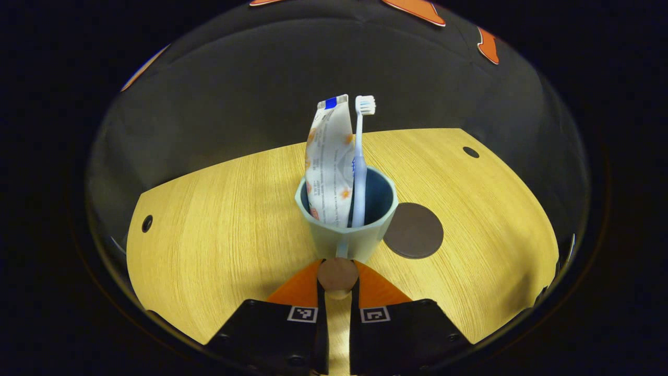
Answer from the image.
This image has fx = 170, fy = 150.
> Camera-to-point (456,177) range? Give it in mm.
355
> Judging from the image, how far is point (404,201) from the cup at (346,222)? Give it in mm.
218
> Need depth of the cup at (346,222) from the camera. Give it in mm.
132
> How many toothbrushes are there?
There is one toothbrush.
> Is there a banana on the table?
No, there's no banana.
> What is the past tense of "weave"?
Wove.
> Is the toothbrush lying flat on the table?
No, the toothbrush is standing upright in the cup.
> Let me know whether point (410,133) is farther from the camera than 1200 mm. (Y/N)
N
